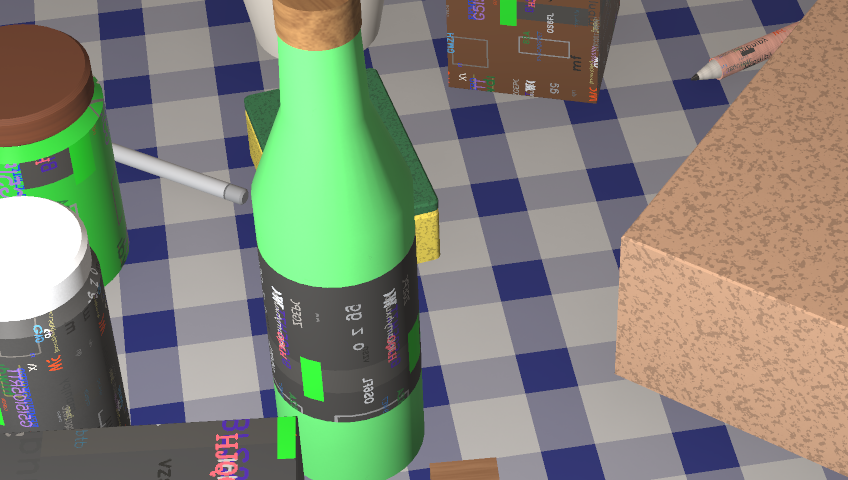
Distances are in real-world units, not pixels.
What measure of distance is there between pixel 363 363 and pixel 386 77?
0.27m

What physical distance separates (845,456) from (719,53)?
0.27 meters

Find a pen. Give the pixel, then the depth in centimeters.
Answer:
(180, 174), 97.9 centimeters

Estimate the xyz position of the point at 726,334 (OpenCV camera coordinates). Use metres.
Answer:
(0.120, 0.038, 0.833)

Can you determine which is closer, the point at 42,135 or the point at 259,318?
the point at 42,135

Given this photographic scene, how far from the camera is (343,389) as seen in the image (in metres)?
0.81

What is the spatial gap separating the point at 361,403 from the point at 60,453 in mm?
117

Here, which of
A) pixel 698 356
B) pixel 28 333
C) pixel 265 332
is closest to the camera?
pixel 28 333

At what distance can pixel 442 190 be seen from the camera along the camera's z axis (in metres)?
0.98

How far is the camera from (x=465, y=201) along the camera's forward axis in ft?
3.18

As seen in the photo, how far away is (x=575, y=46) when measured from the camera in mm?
994

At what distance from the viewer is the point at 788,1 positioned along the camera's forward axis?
1.07m

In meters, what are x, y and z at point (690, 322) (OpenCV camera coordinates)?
(0.107, 0.033, 0.841)

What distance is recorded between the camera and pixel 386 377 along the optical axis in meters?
0.81

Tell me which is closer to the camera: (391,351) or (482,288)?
(391,351)

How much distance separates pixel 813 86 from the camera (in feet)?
2.94

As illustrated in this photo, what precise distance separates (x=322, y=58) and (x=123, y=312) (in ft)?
0.82

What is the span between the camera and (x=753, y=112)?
34.80 inches
